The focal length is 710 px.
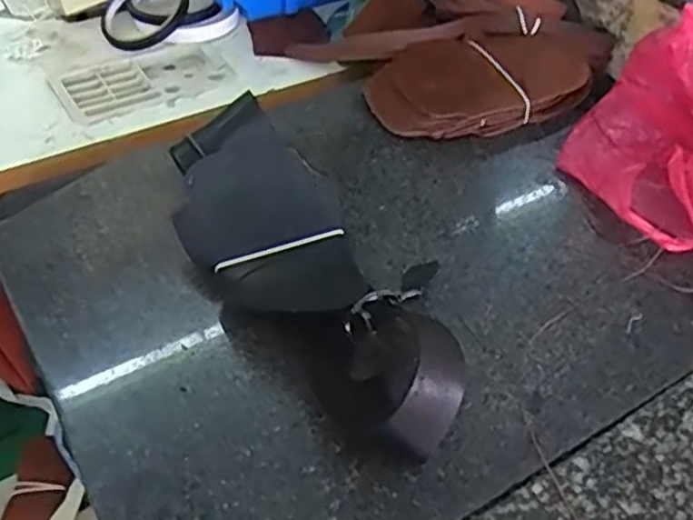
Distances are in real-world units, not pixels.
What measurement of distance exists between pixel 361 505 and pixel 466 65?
0.379 metres

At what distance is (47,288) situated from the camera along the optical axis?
0.444 metres

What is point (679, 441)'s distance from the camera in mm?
379

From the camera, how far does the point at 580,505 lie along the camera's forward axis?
351mm

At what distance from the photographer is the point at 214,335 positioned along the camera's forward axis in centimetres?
42.1

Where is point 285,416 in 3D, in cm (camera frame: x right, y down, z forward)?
(-3.3, 8.4, 38.4)

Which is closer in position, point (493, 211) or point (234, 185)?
point (234, 185)

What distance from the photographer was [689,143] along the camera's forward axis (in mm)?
572

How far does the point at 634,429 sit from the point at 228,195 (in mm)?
277

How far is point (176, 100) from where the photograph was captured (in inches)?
24.77

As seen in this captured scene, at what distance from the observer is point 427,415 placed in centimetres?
35.1

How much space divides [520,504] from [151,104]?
0.455 meters

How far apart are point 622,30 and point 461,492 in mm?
462

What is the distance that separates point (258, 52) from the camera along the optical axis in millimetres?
694

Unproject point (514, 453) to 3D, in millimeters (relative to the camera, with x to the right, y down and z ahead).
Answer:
(88, 101, 372)

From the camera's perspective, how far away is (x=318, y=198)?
1.533ft

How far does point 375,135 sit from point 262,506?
0.318 m

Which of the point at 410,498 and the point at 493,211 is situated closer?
the point at 410,498

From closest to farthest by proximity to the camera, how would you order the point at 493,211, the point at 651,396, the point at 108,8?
the point at 651,396, the point at 493,211, the point at 108,8

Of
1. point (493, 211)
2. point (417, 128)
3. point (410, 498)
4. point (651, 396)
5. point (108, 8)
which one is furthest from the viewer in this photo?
point (108, 8)

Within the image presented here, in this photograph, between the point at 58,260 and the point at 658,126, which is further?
the point at 658,126

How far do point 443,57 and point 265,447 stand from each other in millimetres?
375

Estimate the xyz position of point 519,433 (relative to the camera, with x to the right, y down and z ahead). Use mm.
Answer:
(92, 93, 381)
